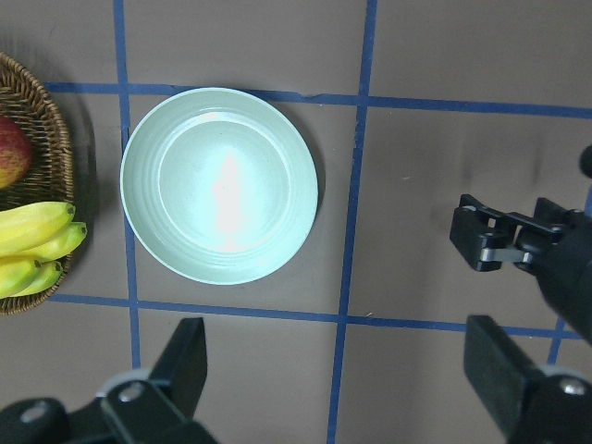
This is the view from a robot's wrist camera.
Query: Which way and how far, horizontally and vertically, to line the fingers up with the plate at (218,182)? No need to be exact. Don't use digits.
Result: Ten centimetres to the left, then two centimetres up.
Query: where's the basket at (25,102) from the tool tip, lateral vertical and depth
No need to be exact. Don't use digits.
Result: Thirty centimetres to the left, then ten centimetres up, then twenty-nine centimetres forward.
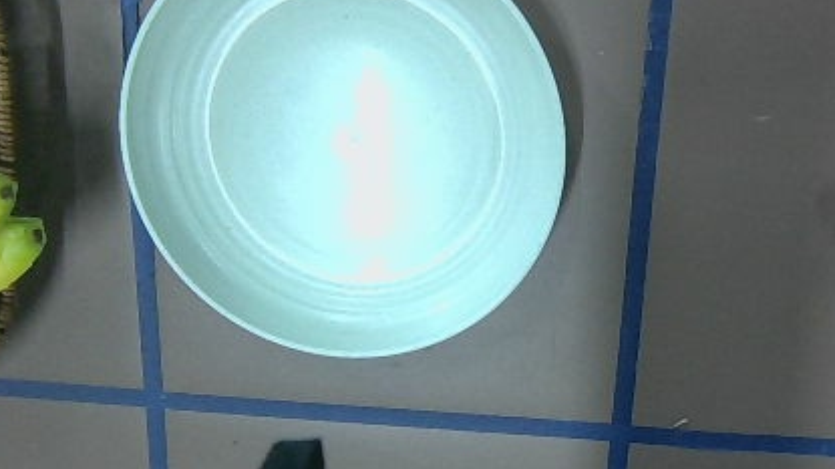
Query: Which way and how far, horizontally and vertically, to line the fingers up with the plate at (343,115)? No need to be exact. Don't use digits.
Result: Eleven centimetres to the left, then three centimetres up.
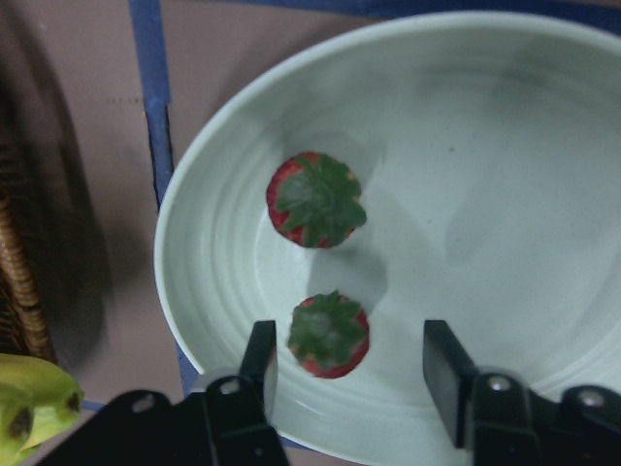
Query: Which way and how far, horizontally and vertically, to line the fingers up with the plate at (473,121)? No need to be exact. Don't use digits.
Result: Three centimetres to the right, then seven centimetres up.
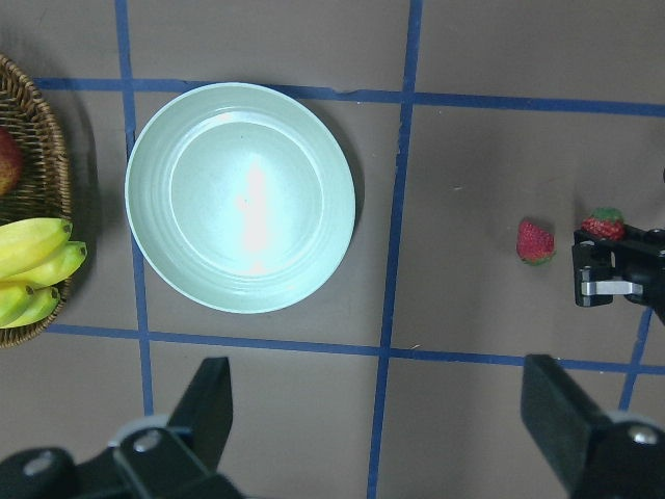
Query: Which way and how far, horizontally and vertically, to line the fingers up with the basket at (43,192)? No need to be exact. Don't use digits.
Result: Twenty-eight centimetres to the left, then three centimetres up.
